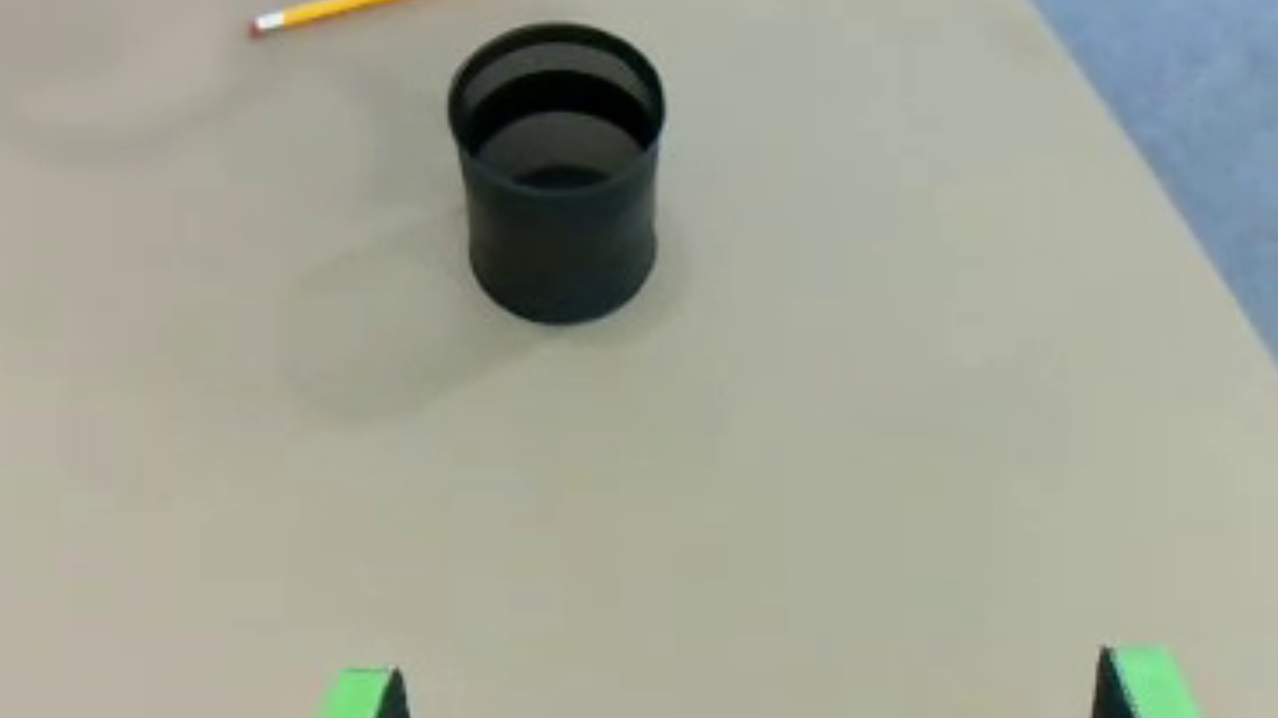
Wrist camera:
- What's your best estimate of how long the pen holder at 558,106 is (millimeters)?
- Estimated 123 mm.
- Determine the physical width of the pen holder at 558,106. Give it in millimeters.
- Roughly 71 mm.
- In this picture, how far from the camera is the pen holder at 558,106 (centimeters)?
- The pen holder at 558,106 sits about 52.0 cm away.
